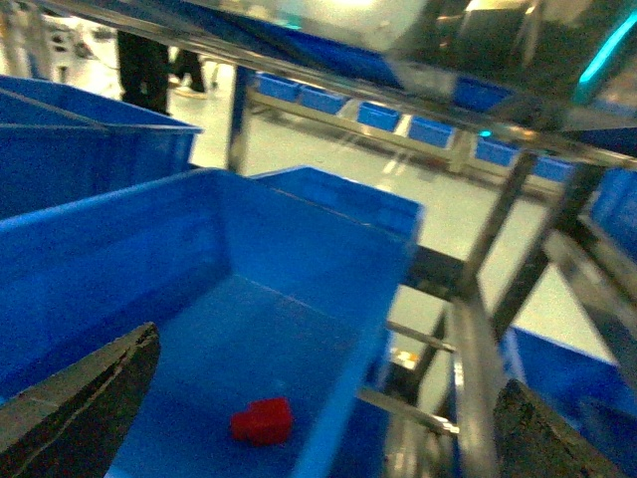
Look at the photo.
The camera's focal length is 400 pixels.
Q1. Which of point 149,223 and point 142,352 is at the front, depth-wise?
A1. point 142,352

Q2. What distance separates point 511,188 from point 21,404 (cm)? Just the number.
A2. 89.9

Q3. Which is the far one, point 17,437 or point 469,320?
A3. point 469,320

Q4. what is distance of point 511,188 to the camera
Measure in cm. Just the number.
A4. 83.6

Q5. Report the depth value at point 21,404. Measure in cm. Just the number.
A5. 6.7

Q6. How far from point 149,223 is point 469,320 (cm)? Just the number.
A6. 65.1

Q7. For this image, determine the depth of point 52,319. Measure in cm. Just the number.
A7. 39.3

